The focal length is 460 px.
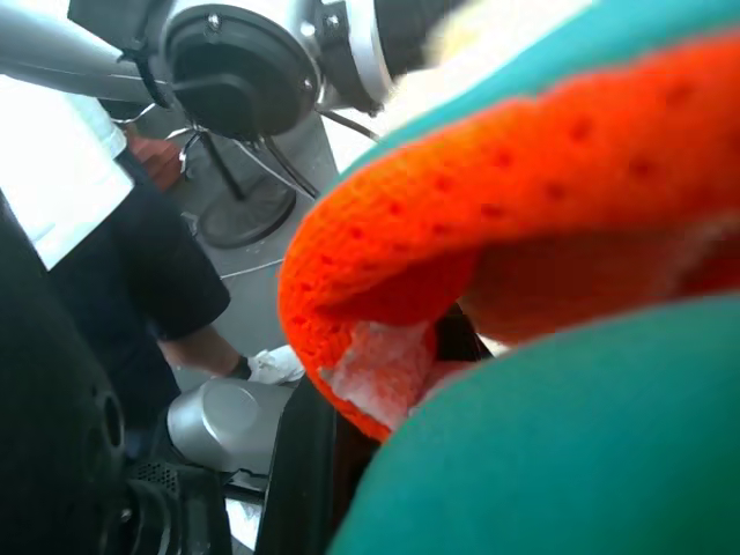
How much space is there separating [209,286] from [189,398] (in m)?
0.420

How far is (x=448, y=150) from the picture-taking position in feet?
0.168

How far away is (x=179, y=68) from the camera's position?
207 millimetres

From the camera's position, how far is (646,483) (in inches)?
1.71

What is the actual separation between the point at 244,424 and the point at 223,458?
0.108 feet

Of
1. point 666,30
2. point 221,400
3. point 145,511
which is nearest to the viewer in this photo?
point 666,30

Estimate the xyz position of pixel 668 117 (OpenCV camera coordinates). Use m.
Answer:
(0.029, -0.015, 0.043)

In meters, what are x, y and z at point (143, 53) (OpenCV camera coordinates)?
(-0.104, -0.105, 0.213)

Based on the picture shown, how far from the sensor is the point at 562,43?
0.159 feet

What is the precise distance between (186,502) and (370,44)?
13.05 inches

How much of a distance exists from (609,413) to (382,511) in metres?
0.027

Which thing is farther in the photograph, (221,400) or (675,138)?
(221,400)

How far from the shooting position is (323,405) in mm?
61

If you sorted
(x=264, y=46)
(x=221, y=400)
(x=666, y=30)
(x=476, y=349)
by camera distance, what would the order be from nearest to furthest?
(x=666, y=30)
(x=476, y=349)
(x=264, y=46)
(x=221, y=400)

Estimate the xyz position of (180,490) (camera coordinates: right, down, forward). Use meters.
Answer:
(-0.136, 0.160, 0.337)

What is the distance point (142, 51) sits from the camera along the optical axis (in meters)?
0.213

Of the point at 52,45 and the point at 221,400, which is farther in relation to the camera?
the point at 221,400

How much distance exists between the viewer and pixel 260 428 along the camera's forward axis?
1.371ft

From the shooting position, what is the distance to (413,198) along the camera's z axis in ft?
0.172

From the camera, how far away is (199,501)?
1.135 feet

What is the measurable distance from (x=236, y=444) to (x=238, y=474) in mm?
38

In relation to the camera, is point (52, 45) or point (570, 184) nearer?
point (570, 184)
